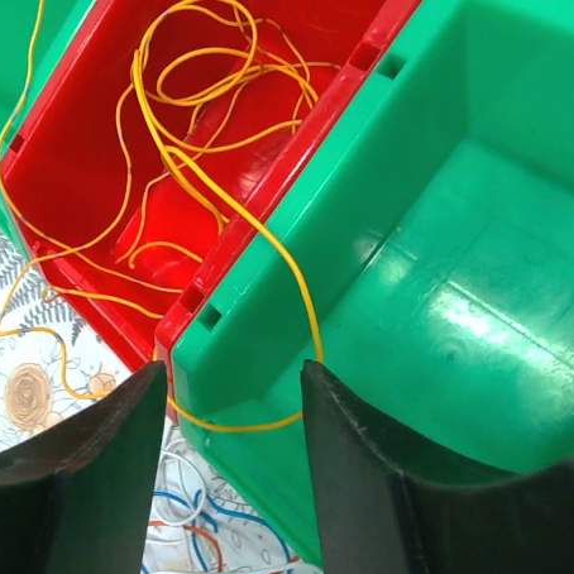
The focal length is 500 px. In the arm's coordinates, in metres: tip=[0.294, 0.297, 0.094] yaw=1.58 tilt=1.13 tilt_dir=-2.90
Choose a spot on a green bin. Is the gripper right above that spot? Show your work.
Green bin: at (460, 224)
Spot straight below the gripper: (312, 384)
Gap right in the image ≈ 0.065 m
Gap up in the image ≈ 0.060 m
Image right, in the arm's axes = (cos(yaw), sin(yaw)) = (cos(1.58), sin(1.58)) = (-0.009, 1.000)
Image up, in the arm's axes = (-sin(yaw), cos(yaw)) = (-1.000, -0.009)
Move = gap right × image right + gap up × image up = 0.065 × (-0.009, 1.000) + 0.060 × (-1.000, -0.009) = (-0.061, 0.064) m
New position = tip + move = (0.294, 0.297) + (-0.061, 0.064) = (0.233, 0.361) m
Distance to move = √((-0.061)² + 0.064²) = 0.088 m
Lined up (within 0.02 m)? 0.088 ≥ 0.02, so no
